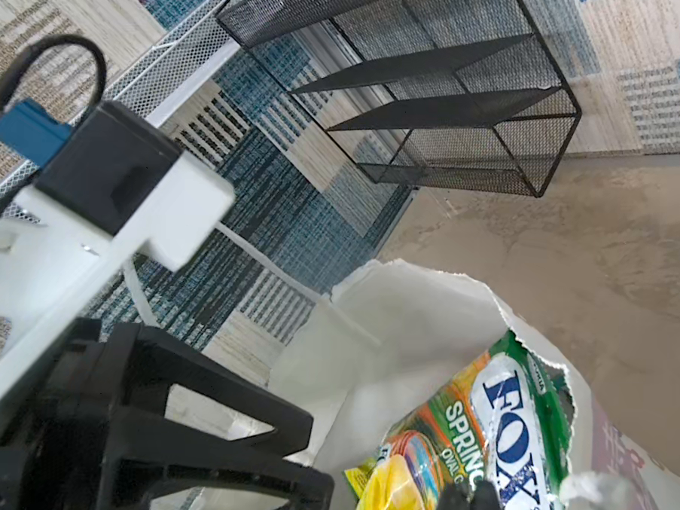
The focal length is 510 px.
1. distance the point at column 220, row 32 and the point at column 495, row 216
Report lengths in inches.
16.3 inches.
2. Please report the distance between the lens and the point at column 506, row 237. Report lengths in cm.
63.6 centimeters.
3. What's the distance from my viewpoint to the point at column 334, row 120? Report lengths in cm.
86.4 centimeters.
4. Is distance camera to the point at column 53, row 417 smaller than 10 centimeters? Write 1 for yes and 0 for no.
0
